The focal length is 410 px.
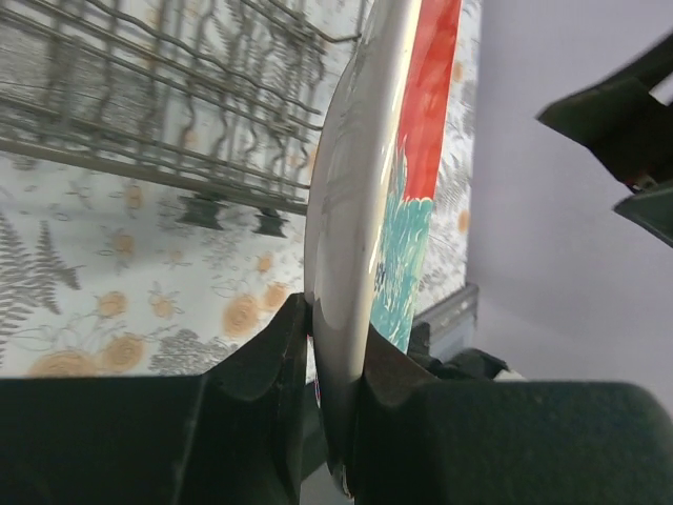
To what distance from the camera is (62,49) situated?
0.791ft

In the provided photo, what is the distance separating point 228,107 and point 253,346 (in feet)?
0.89

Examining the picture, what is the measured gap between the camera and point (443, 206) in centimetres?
64.3

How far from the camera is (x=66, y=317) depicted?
0.880 feet

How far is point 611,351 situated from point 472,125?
0.43 m

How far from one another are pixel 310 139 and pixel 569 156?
455 mm

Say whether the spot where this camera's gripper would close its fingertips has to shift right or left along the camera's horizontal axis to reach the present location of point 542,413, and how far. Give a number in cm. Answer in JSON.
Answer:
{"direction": "right", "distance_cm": 1.8}

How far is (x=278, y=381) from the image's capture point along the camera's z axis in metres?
0.08

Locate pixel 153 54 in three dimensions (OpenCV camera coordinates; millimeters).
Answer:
(-119, -137, 277)

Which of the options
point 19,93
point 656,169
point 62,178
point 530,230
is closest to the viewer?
point 19,93

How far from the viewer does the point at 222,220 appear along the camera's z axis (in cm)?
34.7

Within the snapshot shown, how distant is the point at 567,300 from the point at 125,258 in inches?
26.62

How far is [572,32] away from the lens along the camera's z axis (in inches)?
23.53

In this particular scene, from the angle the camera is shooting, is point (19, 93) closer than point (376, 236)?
No

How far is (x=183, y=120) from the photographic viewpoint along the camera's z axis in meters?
0.30

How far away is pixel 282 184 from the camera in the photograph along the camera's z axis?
1.255 ft

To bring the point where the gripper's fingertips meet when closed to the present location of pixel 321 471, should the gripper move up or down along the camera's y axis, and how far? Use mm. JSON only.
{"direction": "down", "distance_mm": 251}

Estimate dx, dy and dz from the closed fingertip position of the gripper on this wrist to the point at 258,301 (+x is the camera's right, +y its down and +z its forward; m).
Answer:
(-0.065, 0.025, 0.241)

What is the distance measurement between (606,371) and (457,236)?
1.066ft

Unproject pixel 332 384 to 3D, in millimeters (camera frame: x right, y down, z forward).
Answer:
(1, 30, 96)

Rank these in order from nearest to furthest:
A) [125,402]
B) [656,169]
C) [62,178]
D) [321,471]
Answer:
[125,402] < [62,178] < [656,169] < [321,471]

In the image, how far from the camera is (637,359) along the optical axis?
632 millimetres

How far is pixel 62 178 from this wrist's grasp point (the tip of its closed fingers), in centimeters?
20.5

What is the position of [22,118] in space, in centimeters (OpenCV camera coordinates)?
(-17.5, -7.9, 23.2)

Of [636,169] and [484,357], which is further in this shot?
[484,357]

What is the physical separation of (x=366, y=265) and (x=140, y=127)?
254mm

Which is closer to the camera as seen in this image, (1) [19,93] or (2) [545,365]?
(1) [19,93]
